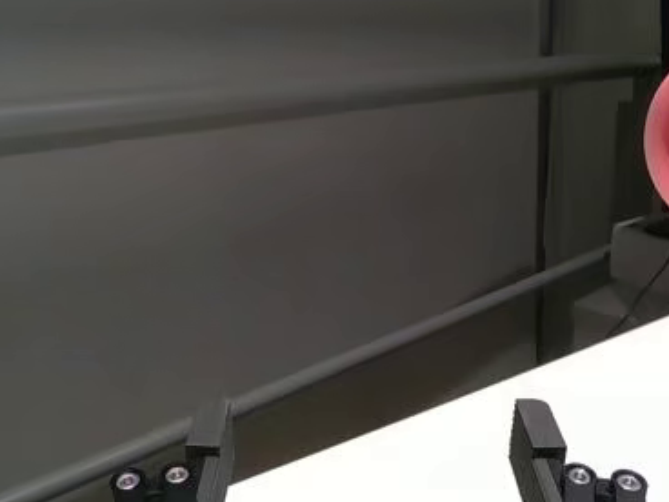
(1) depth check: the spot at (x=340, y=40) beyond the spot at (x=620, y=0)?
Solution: No.
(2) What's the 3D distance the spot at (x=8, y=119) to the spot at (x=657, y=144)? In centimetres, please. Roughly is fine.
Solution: Approx. 50 centimetres.
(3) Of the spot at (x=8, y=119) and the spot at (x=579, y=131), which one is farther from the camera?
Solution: The spot at (x=579, y=131).
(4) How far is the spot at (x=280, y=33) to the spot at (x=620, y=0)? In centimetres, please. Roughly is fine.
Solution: Approx. 91 centimetres.
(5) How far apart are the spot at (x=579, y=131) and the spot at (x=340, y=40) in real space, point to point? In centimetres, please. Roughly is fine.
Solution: Approx. 68 centimetres.
